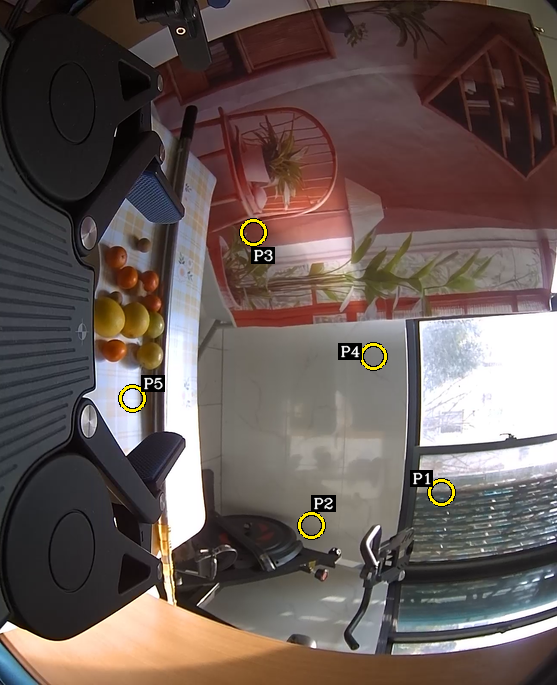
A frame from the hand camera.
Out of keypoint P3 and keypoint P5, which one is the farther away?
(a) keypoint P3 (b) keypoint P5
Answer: a
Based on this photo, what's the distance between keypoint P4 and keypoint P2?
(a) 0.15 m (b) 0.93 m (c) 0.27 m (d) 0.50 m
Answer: b
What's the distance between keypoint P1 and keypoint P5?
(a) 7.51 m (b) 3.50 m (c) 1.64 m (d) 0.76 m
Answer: c
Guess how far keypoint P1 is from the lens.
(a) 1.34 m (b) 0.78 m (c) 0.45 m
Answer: a
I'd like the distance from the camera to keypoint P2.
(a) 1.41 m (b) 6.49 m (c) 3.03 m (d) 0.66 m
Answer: a
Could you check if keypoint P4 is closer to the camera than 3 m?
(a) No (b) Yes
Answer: b
